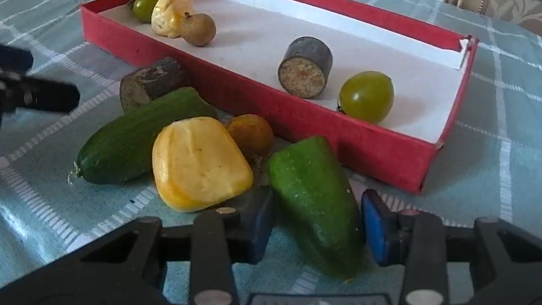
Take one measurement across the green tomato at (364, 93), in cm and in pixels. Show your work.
Real span ≈ 3.4 cm
Endpoints: (341, 86), (393, 103)
Span in the image = √((393 − 341)² + (103 − 86)²) = 55 px
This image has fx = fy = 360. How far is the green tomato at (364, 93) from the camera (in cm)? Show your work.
Depth = focal length × real span / span in the image = 360 × 3.4 / 55 = 22.3 cm
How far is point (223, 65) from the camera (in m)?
0.275
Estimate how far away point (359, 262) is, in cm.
13.3
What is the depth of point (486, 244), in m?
0.073
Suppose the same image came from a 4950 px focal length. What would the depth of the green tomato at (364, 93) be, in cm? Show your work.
Depth = focal length × real span / span in the image = 4950 × 3.4 / 55 = 306.0 cm
